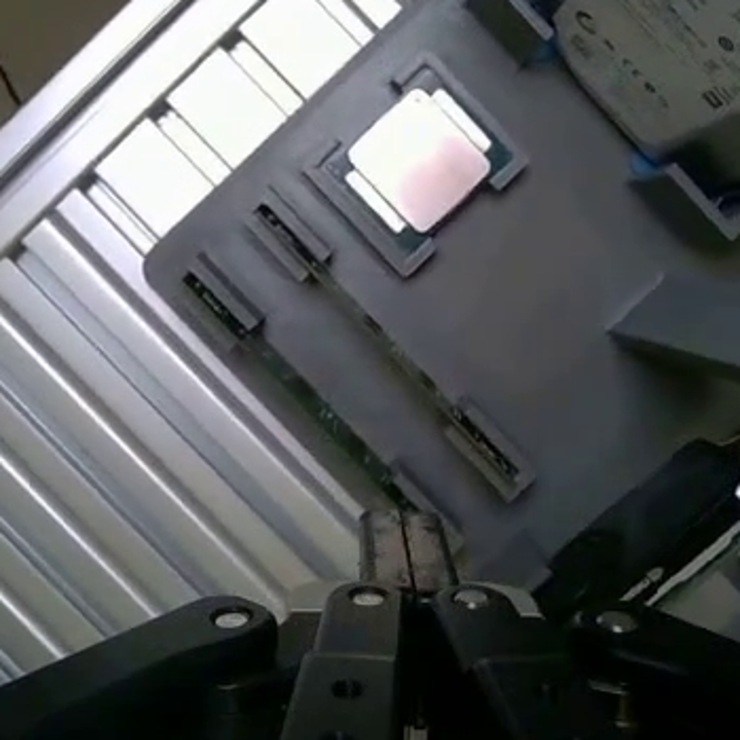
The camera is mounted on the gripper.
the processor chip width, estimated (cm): 3.9
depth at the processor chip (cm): 30.5
